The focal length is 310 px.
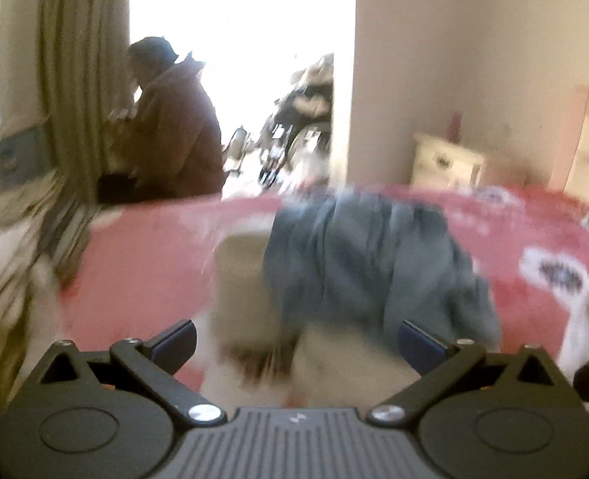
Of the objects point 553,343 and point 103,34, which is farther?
point 103,34

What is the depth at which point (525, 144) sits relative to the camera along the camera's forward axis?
4.035 feet

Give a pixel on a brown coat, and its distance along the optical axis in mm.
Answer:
[173,130], 964 mm

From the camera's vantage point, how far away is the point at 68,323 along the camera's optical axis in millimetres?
323

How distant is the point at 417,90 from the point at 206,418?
69.75 inches

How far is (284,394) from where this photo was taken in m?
0.287

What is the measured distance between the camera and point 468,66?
1.372 m

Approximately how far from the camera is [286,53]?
2.465 metres

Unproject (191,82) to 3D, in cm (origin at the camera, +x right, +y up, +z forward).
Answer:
(-37.1, 57.1, 98.8)

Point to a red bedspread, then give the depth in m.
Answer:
(136,273), 0.438 m

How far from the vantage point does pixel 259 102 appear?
8.509 feet

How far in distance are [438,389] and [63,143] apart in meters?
1.704

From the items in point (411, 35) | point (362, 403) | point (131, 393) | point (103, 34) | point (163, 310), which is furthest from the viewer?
point (411, 35)

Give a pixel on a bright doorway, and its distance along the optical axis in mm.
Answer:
[244,48], 2381 mm

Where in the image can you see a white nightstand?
(446,162)

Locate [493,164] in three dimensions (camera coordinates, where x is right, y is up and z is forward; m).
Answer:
(0.838, 0.327, 1.103)

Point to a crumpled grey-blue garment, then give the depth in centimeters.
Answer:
(369, 265), 31.4 centimeters

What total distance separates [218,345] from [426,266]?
0.823 feet

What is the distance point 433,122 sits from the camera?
154.4 cm

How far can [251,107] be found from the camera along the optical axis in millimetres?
2596

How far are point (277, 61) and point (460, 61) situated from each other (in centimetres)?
165.8

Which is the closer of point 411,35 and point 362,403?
point 362,403
